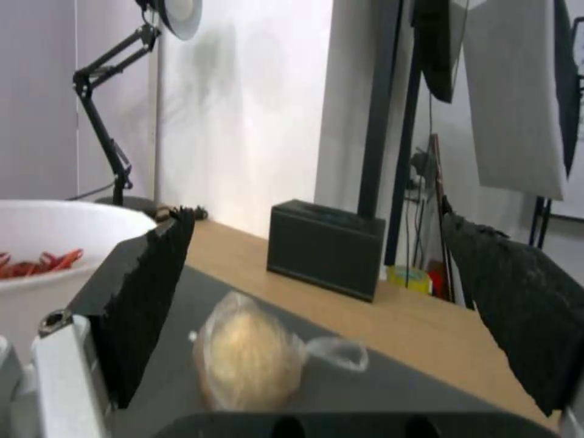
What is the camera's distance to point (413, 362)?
39.9 cm

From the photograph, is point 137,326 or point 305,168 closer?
point 137,326

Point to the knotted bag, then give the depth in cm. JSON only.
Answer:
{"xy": [252, 358], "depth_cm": 26.5}

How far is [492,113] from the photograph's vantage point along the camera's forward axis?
1.388 metres

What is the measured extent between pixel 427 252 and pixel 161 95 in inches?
90.12

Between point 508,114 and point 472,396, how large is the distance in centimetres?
132.9

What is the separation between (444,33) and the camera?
60.3 centimetres

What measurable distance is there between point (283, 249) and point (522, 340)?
1.512ft

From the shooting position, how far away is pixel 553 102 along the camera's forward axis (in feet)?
3.679

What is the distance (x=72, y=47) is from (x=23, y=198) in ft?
1.287

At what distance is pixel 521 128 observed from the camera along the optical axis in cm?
126.8

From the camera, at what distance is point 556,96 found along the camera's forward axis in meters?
1.138

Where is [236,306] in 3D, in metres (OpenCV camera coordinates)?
(-0.058, 0.067, 0.300)

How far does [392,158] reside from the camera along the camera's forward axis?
1191 millimetres

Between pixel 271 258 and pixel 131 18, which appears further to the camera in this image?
pixel 131 18

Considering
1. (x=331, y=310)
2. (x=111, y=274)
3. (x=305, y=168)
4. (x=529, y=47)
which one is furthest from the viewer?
(x=529, y=47)

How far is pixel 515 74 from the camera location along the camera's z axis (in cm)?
122.1

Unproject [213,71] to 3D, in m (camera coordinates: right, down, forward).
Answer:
(-0.214, -0.292, 0.777)
